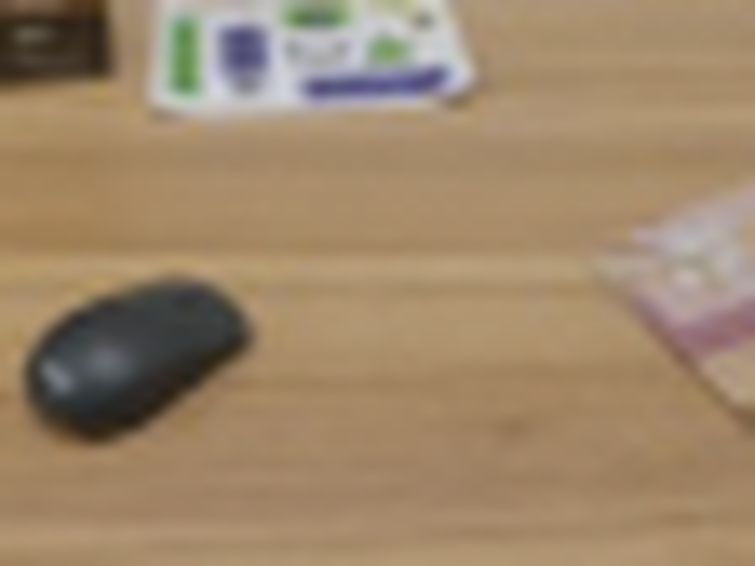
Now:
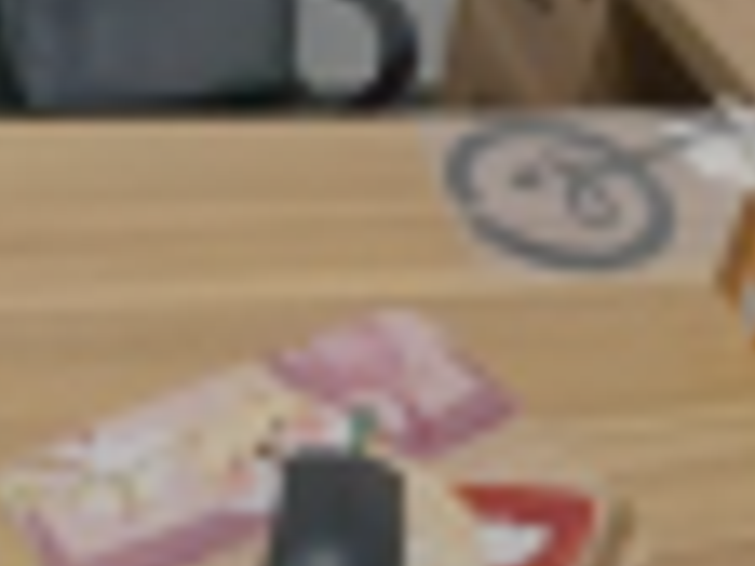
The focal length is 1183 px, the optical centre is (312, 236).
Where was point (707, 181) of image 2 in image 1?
out of view
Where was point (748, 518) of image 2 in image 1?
out of view
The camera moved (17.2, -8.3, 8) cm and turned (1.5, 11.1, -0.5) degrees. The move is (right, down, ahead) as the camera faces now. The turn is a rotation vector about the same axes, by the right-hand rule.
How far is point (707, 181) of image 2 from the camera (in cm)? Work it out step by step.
In image 1: out of view, so can't triangulate
Estimated depth: about 81.7 cm
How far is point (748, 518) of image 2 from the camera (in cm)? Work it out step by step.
In image 1: out of view, so can't triangulate
Estimated depth: about 57.1 cm
